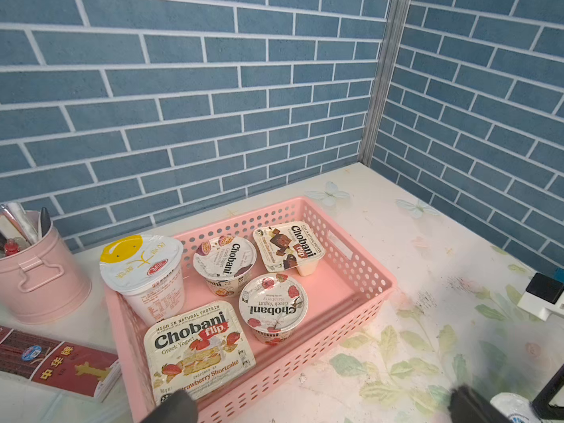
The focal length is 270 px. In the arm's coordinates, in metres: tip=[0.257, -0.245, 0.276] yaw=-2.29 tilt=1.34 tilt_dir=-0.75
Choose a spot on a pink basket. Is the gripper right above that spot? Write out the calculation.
Pink basket: pixel (350, 285)
Spot straight below the gripper: below the picture
Gap right in the picture ≈ 0.085 m
Gap up in the picture ≈ 0.271 m
Picture right, in the arm's axes = (cos(yaw), sin(yaw)) = (cos(-2.29), sin(-2.29)) = (-0.659, -0.752)
Picture up, in the arm's axes = (-sin(yaw), cos(yaw)) = (0.752, -0.659)
Move = gap right · picture right + gap up · picture up = 0.085 · (-0.659, -0.752) + 0.271 · (0.752, -0.659) = (0.148, -0.243) m
New position = tip + move = (0.257, -0.245) + (0.148, -0.243) = (0.405, -0.488) m
Distance to move = √(0.148² + (-0.243)²) = 0.285 m
Lined up (within 0.02 m)? 0.285 ≥ 0.02, so no
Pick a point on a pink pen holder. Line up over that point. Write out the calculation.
Pink pen holder: pixel (39, 283)
Spot straight below the gripper: below the picture
Gap right in the picture ≈ -0.336 m
Gap up in the picture ≈ 0.185 m
Picture right, in the arm's axes = (cos(yaw), sin(yaw)) = (cos(-2.29), sin(-2.29)) = (-0.659, -0.752)
Picture up, in the arm's axes = (-sin(yaw), cos(yaw)) = (0.752, -0.659)
Move = gap right · picture right + gap up · picture up = -0.336 · (-0.659, -0.752) + 0.185 · (0.752, -0.659) = (0.361, 0.131) m
New position = tip + move = (0.257, -0.245) + (0.361, 0.131) = (0.618, -0.114) m
Distance to move = √(0.361² + 0.131²) = 0.384 m
Lined up before the move (within 0.02 m)? 0.384 ≥ 0.02, so no
